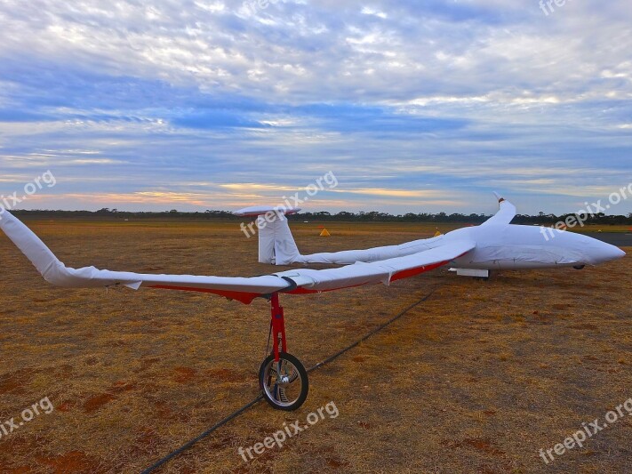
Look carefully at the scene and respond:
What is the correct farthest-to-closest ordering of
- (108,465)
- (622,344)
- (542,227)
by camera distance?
(542,227) → (622,344) → (108,465)

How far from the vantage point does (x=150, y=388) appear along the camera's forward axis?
234 inches

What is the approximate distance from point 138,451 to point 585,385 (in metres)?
5.81

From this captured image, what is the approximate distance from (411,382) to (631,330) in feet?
18.4

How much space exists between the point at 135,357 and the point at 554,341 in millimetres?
7440

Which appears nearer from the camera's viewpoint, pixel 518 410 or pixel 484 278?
pixel 518 410

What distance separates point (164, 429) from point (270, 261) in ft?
29.4

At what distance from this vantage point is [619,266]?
18640 millimetres

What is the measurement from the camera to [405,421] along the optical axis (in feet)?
16.4

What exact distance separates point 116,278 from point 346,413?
3.09 m

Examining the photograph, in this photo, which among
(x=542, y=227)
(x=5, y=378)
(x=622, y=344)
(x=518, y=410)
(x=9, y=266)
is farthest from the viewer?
(x=9, y=266)

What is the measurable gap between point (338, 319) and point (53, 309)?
697cm

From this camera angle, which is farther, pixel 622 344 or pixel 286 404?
pixel 622 344

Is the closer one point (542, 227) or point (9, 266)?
point (542, 227)

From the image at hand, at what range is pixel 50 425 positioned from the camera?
4908 millimetres

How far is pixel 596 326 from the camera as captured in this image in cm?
902

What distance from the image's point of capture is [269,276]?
5.53 m

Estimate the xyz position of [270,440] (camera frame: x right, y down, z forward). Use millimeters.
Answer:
(-487, 2184, 4631)

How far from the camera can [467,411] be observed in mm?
5259

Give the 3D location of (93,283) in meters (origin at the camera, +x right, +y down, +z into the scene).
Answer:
(-2.04, 0.43, 3.96)

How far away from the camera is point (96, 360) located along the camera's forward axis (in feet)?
22.9

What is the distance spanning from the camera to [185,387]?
5986mm

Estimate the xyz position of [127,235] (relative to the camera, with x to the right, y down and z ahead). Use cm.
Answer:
(-1751, -15, 3999)
